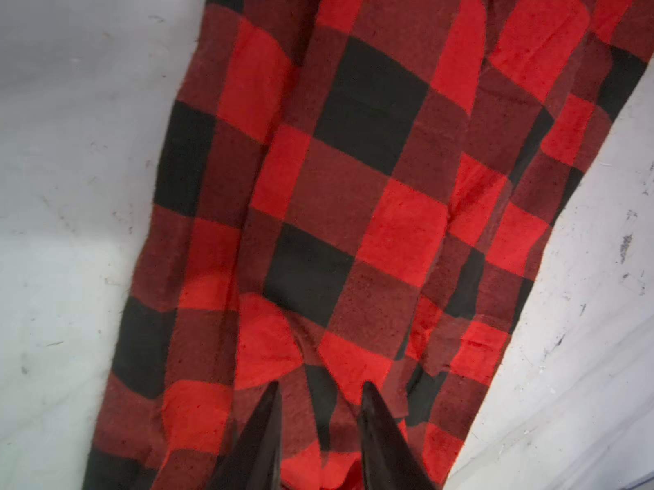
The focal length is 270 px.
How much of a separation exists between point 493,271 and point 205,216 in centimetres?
19.1

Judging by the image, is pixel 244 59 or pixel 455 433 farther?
pixel 455 433

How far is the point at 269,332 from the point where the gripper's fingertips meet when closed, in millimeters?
41

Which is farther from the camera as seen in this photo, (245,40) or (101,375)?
(101,375)

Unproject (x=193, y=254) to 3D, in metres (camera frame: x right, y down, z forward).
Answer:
(-0.061, 0.004, 0.125)

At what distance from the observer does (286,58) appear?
0.12m

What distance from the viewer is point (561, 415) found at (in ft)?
0.97

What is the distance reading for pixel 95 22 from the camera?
108 mm

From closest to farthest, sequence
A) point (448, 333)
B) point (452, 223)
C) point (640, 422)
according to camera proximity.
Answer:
point (452, 223)
point (448, 333)
point (640, 422)

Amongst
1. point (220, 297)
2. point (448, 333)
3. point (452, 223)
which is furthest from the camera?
point (448, 333)

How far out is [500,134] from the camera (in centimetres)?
15.0

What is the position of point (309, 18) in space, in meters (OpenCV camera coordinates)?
(-0.008, -0.094, 0.121)

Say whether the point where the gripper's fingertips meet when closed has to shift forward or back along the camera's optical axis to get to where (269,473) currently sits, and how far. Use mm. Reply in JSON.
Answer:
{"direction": "back", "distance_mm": 21}

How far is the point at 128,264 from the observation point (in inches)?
5.17

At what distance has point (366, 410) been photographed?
81 mm

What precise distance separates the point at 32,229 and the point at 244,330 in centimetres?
9.8

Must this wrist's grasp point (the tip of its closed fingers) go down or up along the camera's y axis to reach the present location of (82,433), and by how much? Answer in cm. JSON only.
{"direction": "down", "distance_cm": 4.1}

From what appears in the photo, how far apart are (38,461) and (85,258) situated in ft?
0.33

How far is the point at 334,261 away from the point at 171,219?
7.6 cm

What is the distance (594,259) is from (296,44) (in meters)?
0.31

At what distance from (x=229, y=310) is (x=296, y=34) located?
0.410 feet

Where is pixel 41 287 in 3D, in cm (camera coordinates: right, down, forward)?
(-12.7, 1.8, 12.2)

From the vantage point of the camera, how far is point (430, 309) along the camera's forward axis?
0.566ft

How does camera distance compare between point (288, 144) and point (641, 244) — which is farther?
point (641, 244)

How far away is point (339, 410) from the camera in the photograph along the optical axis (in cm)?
14.8

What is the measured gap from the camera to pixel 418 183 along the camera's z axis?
0.13m

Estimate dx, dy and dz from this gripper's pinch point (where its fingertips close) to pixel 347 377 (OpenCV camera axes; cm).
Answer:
(1.2, 1.7, 5.3)
